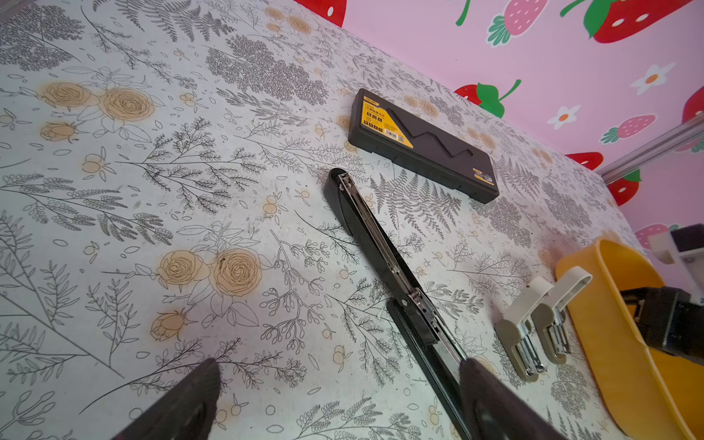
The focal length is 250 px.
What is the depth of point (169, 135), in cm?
23.4
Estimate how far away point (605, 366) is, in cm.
31.2
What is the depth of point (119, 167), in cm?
20.4
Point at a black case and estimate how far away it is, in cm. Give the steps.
Position in the image: (441, 156)
Edges: (352, 113), (498, 189)
Apparent size = sqrt((498 - 352)^2 + (189 - 113)^2) = 165 px
Actual size: about 24.9 cm
Depth = focal length * actual size / apparent size = 250 * 24.9 / 165 = 37.7 cm
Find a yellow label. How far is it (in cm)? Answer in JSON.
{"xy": [377, 120], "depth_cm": 33.4}
